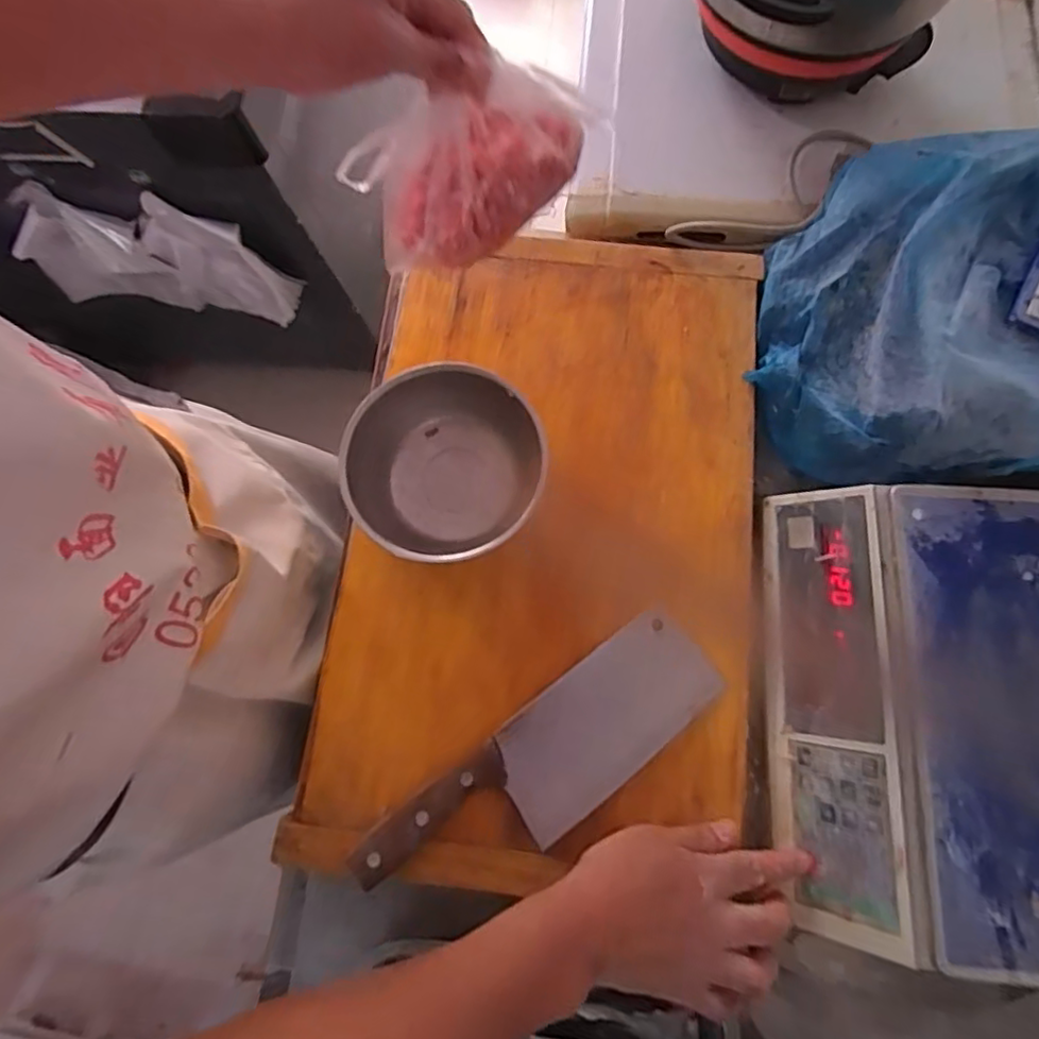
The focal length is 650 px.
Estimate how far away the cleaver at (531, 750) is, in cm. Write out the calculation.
Opposite edges: (368, 888), (684, 632)
Real size ≈ 31.6 cm
Size in pixels = sqrt((684 - 368)^2 + (888 - 632)^2) = 407 px
Depth = focal length * real size / size in pixels = 650 * 31.6 / 407 = 50.5 cm
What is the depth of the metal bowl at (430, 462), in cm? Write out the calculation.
Opposite edges: (338, 462), (545, 462)
Real size ≈ 18.0 cm
Size in pixels = 545 - 338 = 207 px
Depth = focal length * real size / size in pixels = 650 * 18.0 / 207 = 56.5 cm
